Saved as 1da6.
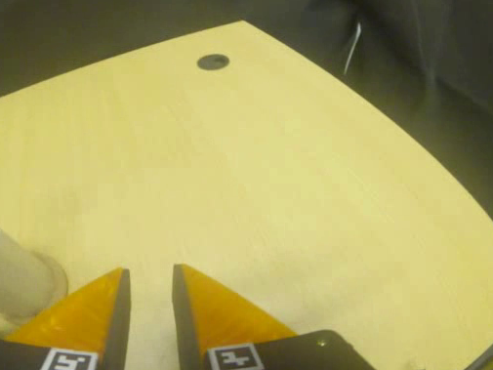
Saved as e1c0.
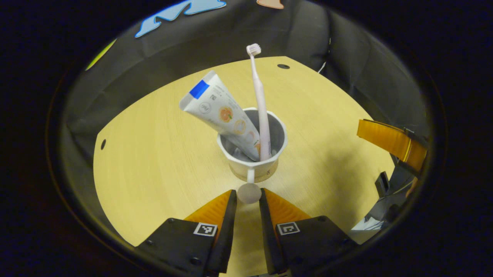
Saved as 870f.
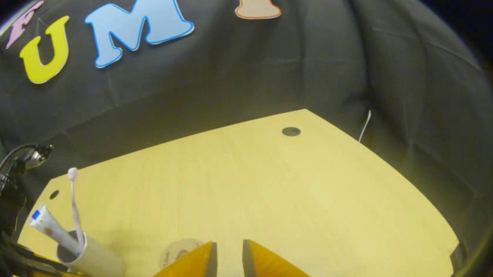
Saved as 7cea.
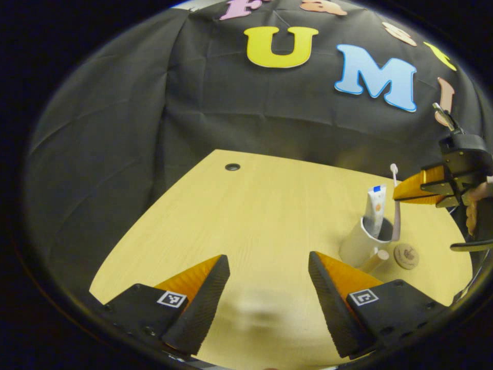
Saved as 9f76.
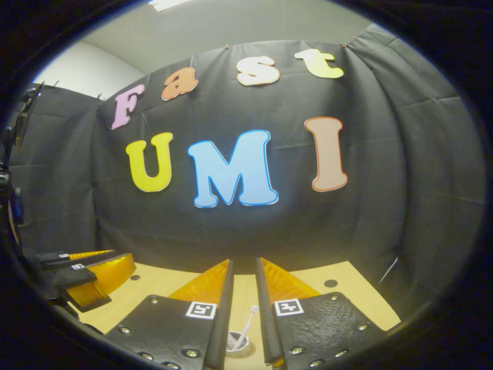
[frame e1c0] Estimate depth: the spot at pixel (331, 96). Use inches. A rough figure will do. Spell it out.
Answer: thirteen inches
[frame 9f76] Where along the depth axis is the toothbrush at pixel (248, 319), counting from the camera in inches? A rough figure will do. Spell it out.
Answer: thirteen inches
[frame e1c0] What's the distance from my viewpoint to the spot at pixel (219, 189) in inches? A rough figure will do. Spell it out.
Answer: eight inches
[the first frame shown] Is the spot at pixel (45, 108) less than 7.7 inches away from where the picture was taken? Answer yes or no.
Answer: no
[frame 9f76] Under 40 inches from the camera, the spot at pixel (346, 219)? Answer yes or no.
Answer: yes
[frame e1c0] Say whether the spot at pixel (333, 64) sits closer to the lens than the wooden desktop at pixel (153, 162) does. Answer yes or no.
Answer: no
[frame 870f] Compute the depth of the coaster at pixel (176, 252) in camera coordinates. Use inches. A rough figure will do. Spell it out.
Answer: nine inches
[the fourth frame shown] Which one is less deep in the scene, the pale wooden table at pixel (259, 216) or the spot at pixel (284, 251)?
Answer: the spot at pixel (284, 251)
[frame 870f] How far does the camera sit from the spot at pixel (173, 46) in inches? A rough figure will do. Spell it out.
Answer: nineteen inches
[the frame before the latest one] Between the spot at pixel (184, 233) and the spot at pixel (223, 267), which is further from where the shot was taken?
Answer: the spot at pixel (184, 233)
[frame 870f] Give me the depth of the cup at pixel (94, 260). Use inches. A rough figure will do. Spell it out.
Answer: five inches
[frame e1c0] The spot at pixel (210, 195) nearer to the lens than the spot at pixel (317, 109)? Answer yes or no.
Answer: yes
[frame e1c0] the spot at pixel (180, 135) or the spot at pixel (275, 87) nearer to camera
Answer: the spot at pixel (180, 135)
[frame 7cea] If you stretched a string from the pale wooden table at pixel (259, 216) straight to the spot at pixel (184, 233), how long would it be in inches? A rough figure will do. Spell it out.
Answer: seven inches
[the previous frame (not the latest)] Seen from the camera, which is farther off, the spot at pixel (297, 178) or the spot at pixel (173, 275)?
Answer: the spot at pixel (297, 178)
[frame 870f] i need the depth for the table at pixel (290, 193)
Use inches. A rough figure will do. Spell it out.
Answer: thirteen inches
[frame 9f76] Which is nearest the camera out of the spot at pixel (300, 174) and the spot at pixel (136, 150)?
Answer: the spot at pixel (300, 174)
